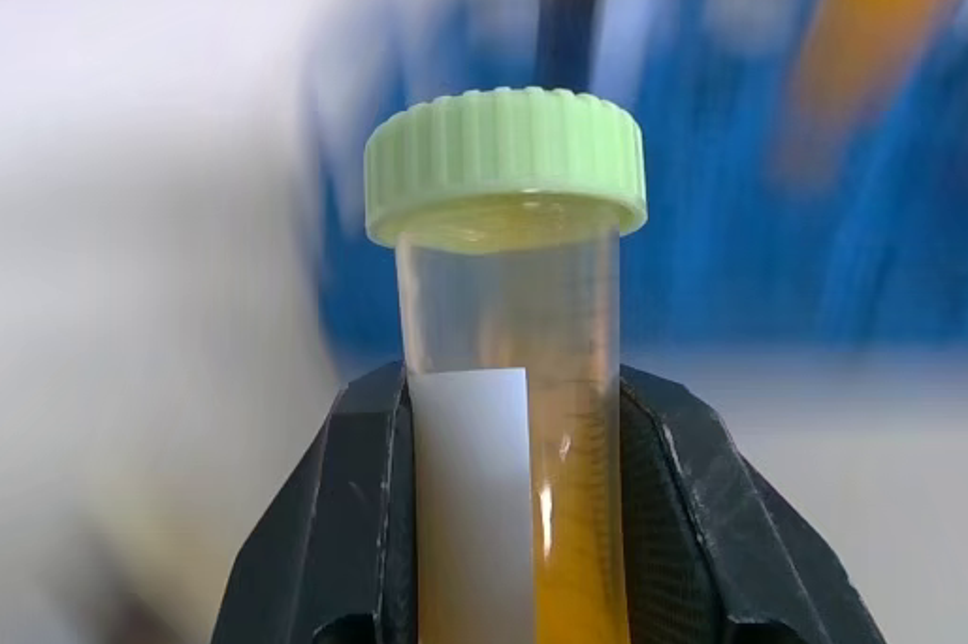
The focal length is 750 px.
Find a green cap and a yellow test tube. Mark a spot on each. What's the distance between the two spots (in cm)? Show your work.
Green cap: pixel (473, 144), depth: about 7.8 cm
Yellow test tube: pixel (503, 191), depth: about 7.7 cm
Gap in the image plane: about 0.6 cm
Depth gap = 7.8 - 7.7 = 0.1 cm
Total distance = sqrt(gap in the image plane^2 + depth gap^2) = sqrt(0.6^2 + 0.1^2) = 0.6 cm
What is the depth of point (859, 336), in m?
0.182
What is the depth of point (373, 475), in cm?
6.9
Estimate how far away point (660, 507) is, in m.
0.070
